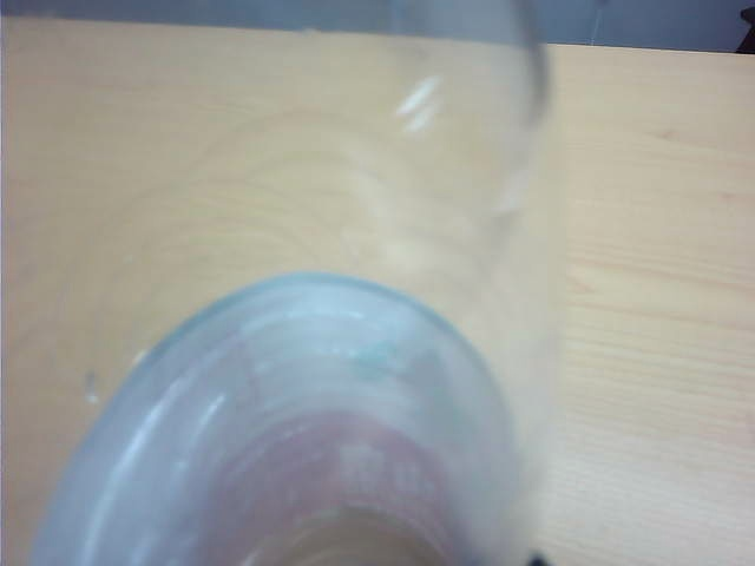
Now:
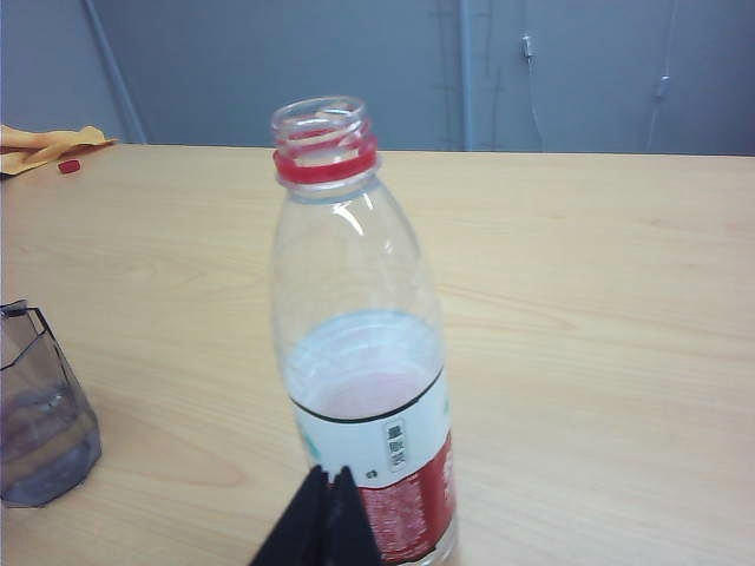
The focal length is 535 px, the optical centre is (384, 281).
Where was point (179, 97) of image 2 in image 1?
out of view
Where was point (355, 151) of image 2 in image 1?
moved
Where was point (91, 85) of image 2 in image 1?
out of view
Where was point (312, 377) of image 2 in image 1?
moved
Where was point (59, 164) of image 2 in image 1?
out of view
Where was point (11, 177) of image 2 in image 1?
out of view
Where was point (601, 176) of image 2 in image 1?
[583, 73]
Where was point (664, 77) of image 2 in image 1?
out of view
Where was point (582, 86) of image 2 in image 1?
out of view
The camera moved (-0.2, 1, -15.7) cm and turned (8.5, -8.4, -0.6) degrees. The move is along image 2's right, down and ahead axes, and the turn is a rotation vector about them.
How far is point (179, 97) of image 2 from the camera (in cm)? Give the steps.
Match in image 1: out of view, so can't triangulate
Estimated depth ≈ 229.5 cm
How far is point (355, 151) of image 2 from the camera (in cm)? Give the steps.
Match in image 1: it moved, so can't triangulate
Estimated depth ≈ 15.6 cm
